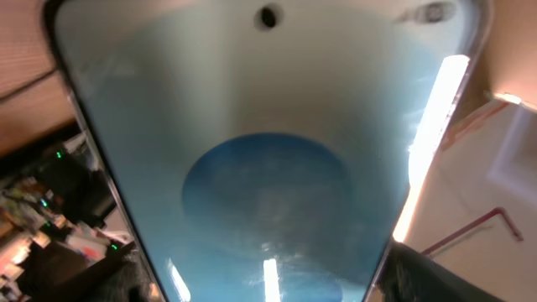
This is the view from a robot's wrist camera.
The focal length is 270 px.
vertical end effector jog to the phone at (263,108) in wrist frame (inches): 2.1 up
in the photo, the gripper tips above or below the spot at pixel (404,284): above
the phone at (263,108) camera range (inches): 2.5
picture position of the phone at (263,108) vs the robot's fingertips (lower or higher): higher
